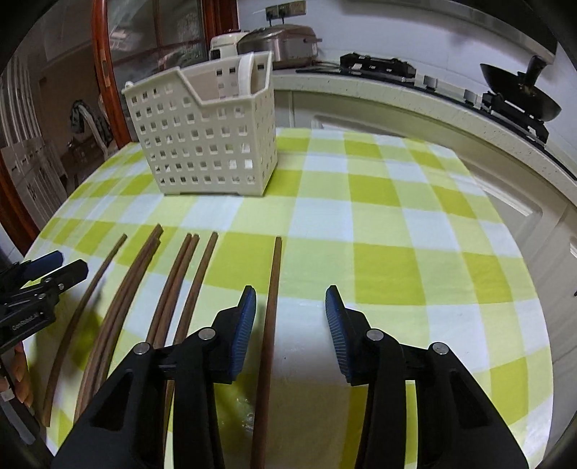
> I'd like to know the distance between the cloth at pixel [396, 224] and the basket at pixel [205, 137]. Use m. Format: JSON
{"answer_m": 0.203}
> I'd like to know the distance between the spot at pixel [388, 193] and the spot at pixel [302, 364]. Use m. Format: JSON
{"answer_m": 0.200}
> I'd like to know the distance between the spot at pixel [210, 211] and the spot at pixel [381, 235]. Use m. Format: JSON
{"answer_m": 0.172}
> I'd like to know the distance between the spot at pixel [137, 320] and the spot at pixel [110, 180]. Use m. Format: JSON
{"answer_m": 0.348}
> how far away is the basket at pixel [205, 137] from the camera in this shot
Use m. Format: JSON
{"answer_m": 0.186}
